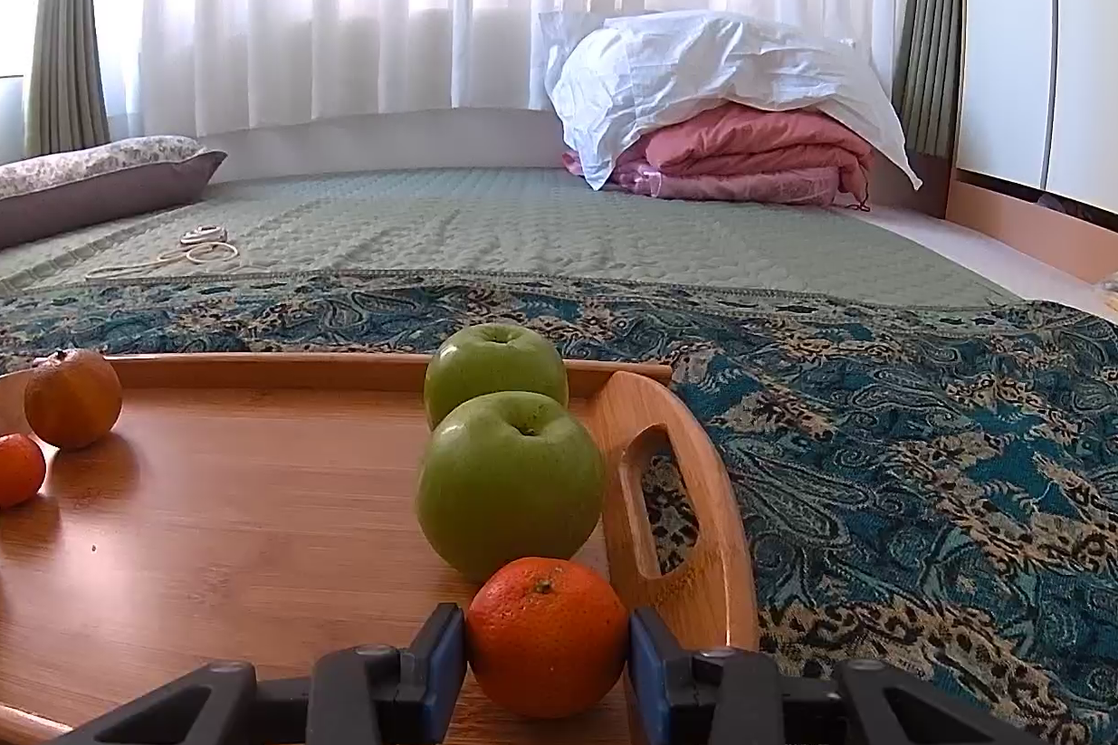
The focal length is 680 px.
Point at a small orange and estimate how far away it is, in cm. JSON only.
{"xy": [545, 634], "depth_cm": 12.9}
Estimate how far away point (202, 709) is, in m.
0.08
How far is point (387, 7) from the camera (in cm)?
131.3
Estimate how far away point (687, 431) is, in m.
0.24
